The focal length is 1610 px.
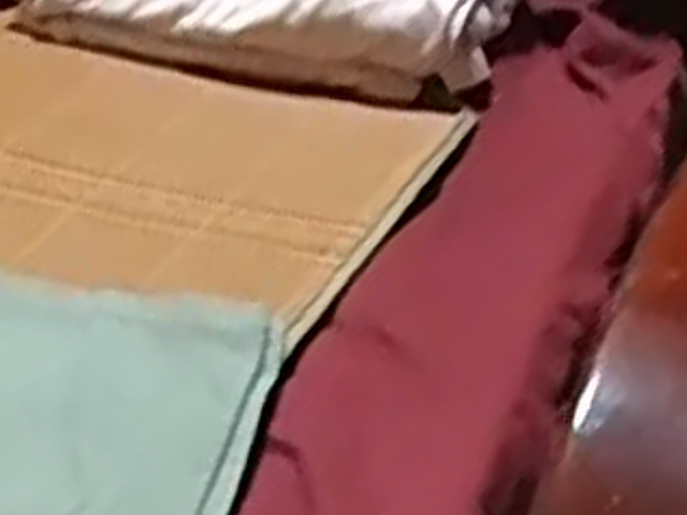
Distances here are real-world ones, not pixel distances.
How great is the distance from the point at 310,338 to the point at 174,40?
0.318 m

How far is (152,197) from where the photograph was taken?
82.4cm

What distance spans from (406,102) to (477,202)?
0.102 metres

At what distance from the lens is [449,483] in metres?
0.679

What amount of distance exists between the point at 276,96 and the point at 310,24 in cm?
4.9

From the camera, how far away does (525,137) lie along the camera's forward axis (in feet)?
3.073

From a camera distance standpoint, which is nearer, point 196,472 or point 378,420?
point 196,472

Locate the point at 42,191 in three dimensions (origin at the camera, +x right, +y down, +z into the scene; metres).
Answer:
(-0.157, -0.034, 0.835)

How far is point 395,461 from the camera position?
677 millimetres

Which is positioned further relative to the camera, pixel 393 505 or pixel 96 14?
pixel 96 14

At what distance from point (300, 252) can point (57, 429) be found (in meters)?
0.181

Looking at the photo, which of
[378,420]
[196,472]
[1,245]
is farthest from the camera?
[1,245]

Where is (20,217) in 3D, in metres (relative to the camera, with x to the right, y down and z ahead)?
(-0.166, -0.020, 0.822)

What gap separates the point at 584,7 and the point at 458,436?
16.61 inches

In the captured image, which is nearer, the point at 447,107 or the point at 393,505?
the point at 393,505

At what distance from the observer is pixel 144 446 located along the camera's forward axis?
63.0 cm

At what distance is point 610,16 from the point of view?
1.049 m

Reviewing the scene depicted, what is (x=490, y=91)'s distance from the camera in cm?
97.0

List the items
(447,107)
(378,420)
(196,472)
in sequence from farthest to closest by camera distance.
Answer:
(447,107) → (378,420) → (196,472)

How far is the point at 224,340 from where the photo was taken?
26.92 inches

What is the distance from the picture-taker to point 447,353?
2.464 ft

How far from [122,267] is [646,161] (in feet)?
1.081

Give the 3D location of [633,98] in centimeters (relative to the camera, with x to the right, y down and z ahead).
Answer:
(17.8, -9.9, 101.2)
